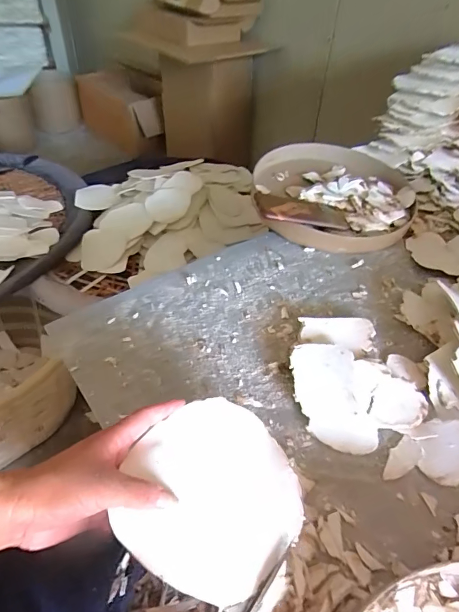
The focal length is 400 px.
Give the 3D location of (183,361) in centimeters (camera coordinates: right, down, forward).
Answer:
(-5.7, 6.9, 50.2)

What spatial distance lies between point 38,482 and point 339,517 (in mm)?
260

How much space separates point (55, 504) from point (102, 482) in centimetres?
3.2

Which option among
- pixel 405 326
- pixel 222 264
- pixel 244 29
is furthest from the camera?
pixel 244 29

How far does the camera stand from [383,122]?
2.760 ft

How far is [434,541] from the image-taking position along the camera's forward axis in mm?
361

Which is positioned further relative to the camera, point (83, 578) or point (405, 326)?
point (405, 326)

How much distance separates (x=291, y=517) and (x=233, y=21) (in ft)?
5.322

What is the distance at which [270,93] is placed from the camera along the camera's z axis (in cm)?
167.1

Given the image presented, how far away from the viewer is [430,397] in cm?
46.2

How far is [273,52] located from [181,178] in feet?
2.398

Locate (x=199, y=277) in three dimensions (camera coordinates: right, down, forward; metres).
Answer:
(-0.046, -0.044, 0.612)

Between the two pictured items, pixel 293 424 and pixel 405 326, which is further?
pixel 405 326

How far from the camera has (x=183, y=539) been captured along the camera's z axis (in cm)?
30.4

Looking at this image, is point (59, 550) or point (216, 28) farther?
point (216, 28)

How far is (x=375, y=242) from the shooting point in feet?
2.166

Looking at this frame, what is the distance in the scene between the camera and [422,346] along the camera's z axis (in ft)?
1.719

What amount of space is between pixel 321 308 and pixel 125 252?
668 mm

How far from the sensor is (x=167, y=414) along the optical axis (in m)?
0.367

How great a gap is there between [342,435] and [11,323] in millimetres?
1065

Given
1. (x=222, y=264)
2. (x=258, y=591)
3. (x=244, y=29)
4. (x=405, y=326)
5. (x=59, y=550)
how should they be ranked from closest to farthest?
(x=258, y=591) < (x=59, y=550) < (x=405, y=326) < (x=222, y=264) < (x=244, y=29)

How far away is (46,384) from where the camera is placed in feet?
2.699

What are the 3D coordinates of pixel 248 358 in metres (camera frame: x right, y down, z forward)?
(0.024, 0.066, 0.508)
